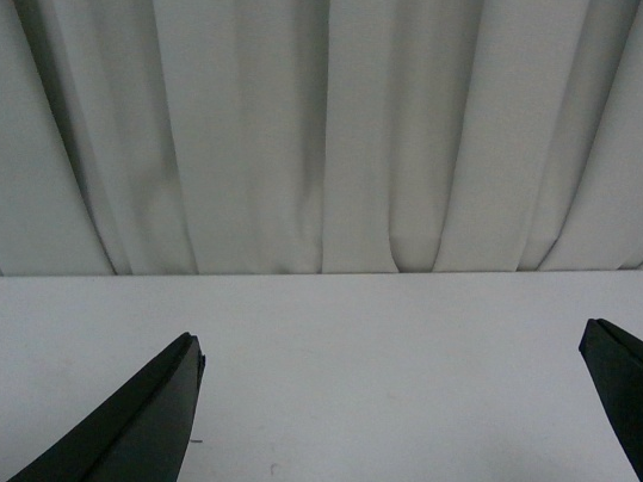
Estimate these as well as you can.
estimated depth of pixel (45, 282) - 55.1 cm
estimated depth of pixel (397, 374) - 42.7 cm
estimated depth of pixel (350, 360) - 44.1 cm
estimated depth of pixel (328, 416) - 38.8 cm
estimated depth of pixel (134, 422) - 7.8 cm
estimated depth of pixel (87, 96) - 41.2 cm
